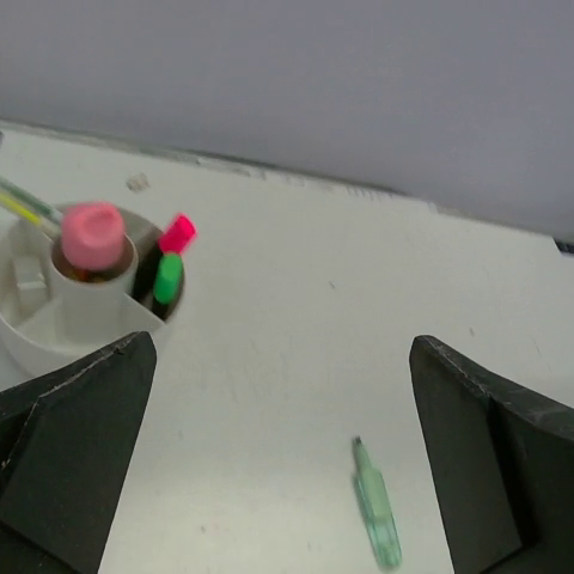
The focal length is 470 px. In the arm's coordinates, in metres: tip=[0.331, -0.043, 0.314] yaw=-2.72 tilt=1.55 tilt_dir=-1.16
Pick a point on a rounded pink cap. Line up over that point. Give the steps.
Rounded pink cap: at (92, 226)
Going straight down, the gripper lands at: (150, 528)
Error right in the picture ≈ -0.091 m
Error up in the picture ≈ 0.155 m
Picture right, in the arm's axes = (cos(yaw), sin(yaw)) = (cos(-2.72), sin(-2.72)) = (-0.912, -0.409)
Picture up, in the arm's axes = (-sin(yaw), cos(yaw)) = (0.409, -0.912)
Move = error right × picture right + error up × picture up = -0.091 × (-0.912, -0.409) + 0.155 × (0.409, -0.912) = (0.146, -0.104) m
Goal = tip + move = (0.331, -0.043) + (0.146, -0.104) = (0.477, -0.147) m
Length of the move = √(0.146² + (-0.104)²) = 0.179 m
Lined up already (within 0.02 m)? 0.179 ≥ 0.02, so no
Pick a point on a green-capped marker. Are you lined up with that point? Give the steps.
Green-capped marker: at (171, 263)
Going straight down, the gripper lands at: (150, 528)
Error right in the picture ≈ -0.033 m, after correcting for the viewing angle (in raw pixels, the point is right of the landing spot)
Error up in the picture ≈ 0.157 m
Picture right, in the arm's axes = (cos(yaw), sin(yaw)) = (cos(-2.72), sin(-2.72)) = (-0.912, -0.409)
Picture up, in the arm's axes = (-sin(yaw), cos(yaw)) = (0.409, -0.912)
Move = error right × picture right + error up × picture up = -0.033 × (-0.912, -0.409) + 0.157 × (0.409, -0.912) = (0.094, -0.130) m
Goal = tip + move = (0.331, -0.043) + (0.094, -0.130) = (0.425, -0.173) m
Length of the move = √(0.094² + (-0.130)²) = 0.160 m
Lined up (within 0.02 m)? 0.160 ≥ 0.02, so no
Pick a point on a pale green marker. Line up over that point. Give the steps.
Pale green marker: at (368, 478)
Going straight down, the gripper lands at: (150, 528)
Error right in the picture ≈ 0.193 m
Error up in the picture ≈ 0.056 m
Picture right, in the arm's axes = (cos(yaw), sin(yaw)) = (cos(-2.72), sin(-2.72)) = (-0.912, -0.409)
Picture up, in the arm's axes = (-sin(yaw), cos(yaw)) = (0.409, -0.912)
Move = error right × picture right + error up × picture up = 0.193 × (-0.912, -0.409) + 0.056 × (0.409, -0.912) = (-0.153, -0.130) m
Goal = tip + move = (0.331, -0.043) + (-0.153, -0.130) = (0.178, -0.173) m
Length of the move = √((-0.153)² + (-0.130)²) = 0.201 m
Lined up already (within 0.02 m)? 0.201 ≥ 0.02, so no
